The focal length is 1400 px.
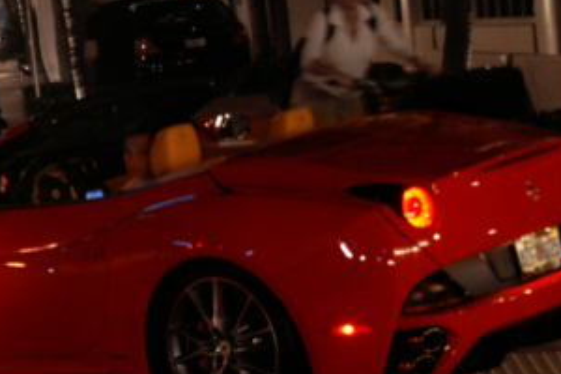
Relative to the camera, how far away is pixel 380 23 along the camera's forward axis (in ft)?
27.2

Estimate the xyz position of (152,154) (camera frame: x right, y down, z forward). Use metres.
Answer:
(-0.54, -0.14, 5.90)

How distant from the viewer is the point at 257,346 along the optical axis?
5288 mm

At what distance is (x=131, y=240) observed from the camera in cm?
550

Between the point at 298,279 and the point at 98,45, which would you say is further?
the point at 98,45

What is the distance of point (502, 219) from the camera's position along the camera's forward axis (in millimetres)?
5269

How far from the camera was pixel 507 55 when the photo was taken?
66.7 ft

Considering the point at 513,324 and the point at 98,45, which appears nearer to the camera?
the point at 513,324

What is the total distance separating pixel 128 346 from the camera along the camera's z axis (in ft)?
18.3

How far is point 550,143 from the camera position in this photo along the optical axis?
18.7 feet

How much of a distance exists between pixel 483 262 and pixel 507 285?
15cm

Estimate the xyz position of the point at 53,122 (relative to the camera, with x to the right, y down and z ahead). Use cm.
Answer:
(-102, -29, 624)

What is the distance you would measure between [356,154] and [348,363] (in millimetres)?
867

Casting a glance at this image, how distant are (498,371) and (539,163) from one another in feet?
3.63

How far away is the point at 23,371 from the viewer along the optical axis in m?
5.90

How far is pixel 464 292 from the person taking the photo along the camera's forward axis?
5.14 metres

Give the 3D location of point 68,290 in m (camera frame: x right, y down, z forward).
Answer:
(-0.87, 0.43, 5.69)

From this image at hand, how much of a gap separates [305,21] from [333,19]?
79.4ft

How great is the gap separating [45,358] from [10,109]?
21516 mm

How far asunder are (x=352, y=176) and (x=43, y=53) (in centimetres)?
2987
